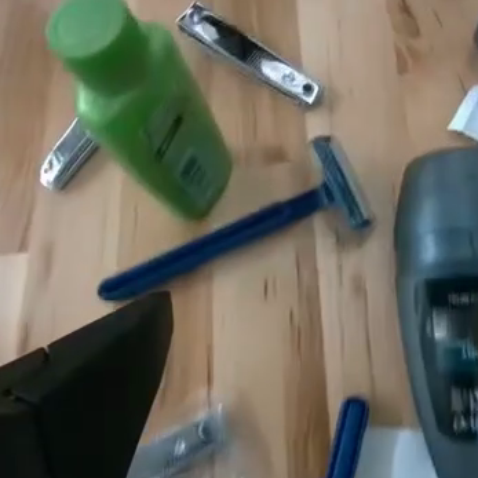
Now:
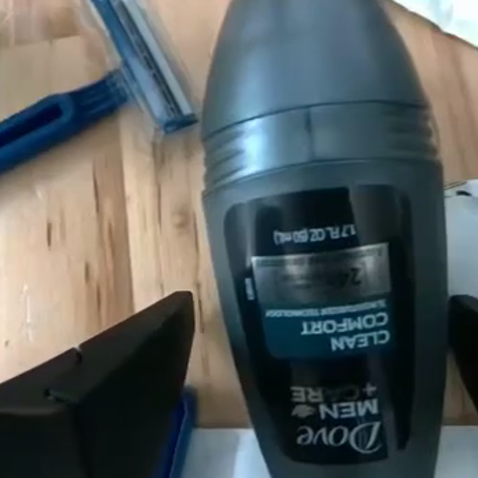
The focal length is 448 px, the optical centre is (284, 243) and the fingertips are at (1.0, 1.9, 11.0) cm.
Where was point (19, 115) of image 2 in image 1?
[256, 213]
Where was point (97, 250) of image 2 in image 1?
[298, 302]
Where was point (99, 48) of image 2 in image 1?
[304, 172]
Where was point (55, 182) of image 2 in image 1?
[270, 256]
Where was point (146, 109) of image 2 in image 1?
[338, 215]
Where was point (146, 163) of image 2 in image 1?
[332, 248]
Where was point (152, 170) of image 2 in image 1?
[335, 253]
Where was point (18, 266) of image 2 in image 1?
[244, 310]
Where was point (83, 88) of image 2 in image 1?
[296, 198]
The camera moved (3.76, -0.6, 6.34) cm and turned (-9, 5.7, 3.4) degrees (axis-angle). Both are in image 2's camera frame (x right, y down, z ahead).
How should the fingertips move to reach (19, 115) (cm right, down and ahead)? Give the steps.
Same point in image 1: (256, 213)
Lens distortion: small
Corrected for the turn = (256, 213) rotated by (9, -5.7, -3.4) degrees = (206, 143)
Parallax in x = 206 - 19 = 187 px
Pixels from centre = 206 - 284 = -78 px
Depth = (focal length * move right - pixels from centre * move ahead) / parallax = (448 * 3.76 - (-78) * 6.34) / 187 = (1684.48 - (-494.52)) / 187 = 2179 / 187 = 11.7 cm
Right of the camera = (x - centre x) * depth / focal length = (19 - 284) * 11.7 / 448 = -6.9 cm
Down from the camera = (y - centre y) * depth / focal length = (115 - 243) * 11.7 / 448 = -3.3 cm
From the fingertips = (right, down, depth) - fingertips = (-6.9, -3.3, 11.7) - (1.0, 1.9, 11.0) = (-7.9, -5.2, 0.7) cm
Between the fingers? no
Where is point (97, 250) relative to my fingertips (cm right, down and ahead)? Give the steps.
Same point in image 1: (298, 302)
Lens distortion: small
Corrected for the turn = (298, 302) rotated by (9, -5.7, -3.4) degrees = (255, 232)
Parallax in x = 255 - 97 = 158 px
Pixels from centre = 255 - 284 = -29 px
Depth = (focal length * move right - pixels from centre * move ahead) / parallax = (448 * 3.76 - (-29) * 6.34) / 158 = (1684.48 - (-183.86)) / 158 = 1868.34 / 158 = 11.8 cm
Right of the camera = (x - centre x) * depth / focal length = (97 - 284) * 11.8 / 448 = -4.9 cm
Down from the camera = (y - centre y) * depth / focal length = (250 - 243) * 11.8 / 448 = 0.2 cm
From the fingertips = (right, down, depth) - fingertips = (-4.9, 0.2, 11.8) - (1.0, 1.9, 11.0) = (-5.9, -1.7, 0.8) cm
Between the fingers? no
